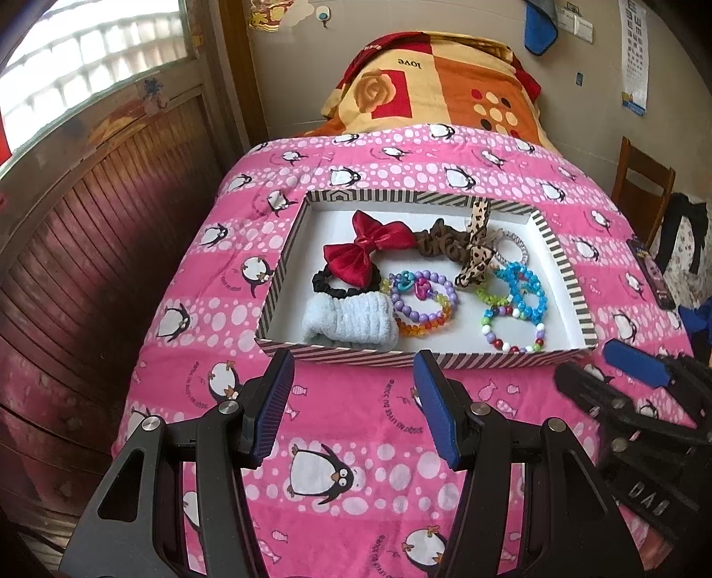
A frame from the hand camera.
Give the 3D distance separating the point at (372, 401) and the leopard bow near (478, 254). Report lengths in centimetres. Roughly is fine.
17
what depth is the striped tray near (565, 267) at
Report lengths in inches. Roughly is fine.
10
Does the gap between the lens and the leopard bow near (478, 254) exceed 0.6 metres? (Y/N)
N
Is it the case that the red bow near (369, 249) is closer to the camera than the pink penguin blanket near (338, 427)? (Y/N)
N
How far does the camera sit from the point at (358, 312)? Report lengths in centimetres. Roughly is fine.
23
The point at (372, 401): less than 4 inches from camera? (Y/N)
N
